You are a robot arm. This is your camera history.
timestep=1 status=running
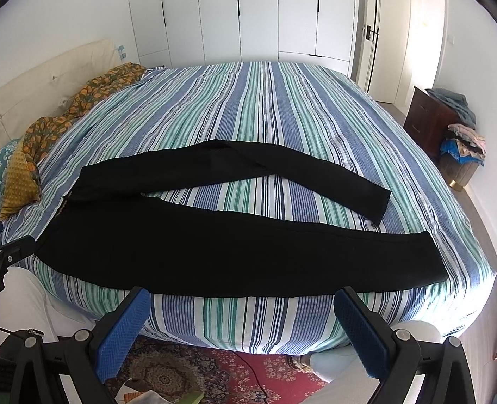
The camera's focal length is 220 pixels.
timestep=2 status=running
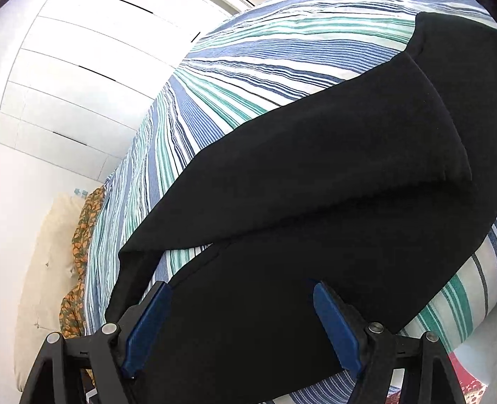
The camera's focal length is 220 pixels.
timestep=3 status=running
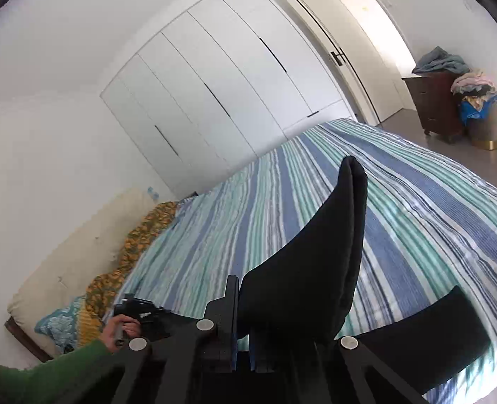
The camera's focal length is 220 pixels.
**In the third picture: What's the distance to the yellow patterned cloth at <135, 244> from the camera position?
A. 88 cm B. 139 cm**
B

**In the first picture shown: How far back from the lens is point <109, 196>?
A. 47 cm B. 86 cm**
A

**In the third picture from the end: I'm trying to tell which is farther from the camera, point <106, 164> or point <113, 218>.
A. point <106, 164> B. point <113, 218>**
A

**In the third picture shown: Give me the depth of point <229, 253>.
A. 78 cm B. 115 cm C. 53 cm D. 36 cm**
A

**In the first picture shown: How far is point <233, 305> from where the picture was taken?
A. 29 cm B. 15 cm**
A

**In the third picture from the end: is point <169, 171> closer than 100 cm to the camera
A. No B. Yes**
B

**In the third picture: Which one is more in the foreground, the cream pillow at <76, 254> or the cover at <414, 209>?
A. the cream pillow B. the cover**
B

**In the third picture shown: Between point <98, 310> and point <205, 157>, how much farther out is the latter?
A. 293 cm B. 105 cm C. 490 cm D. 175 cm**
D

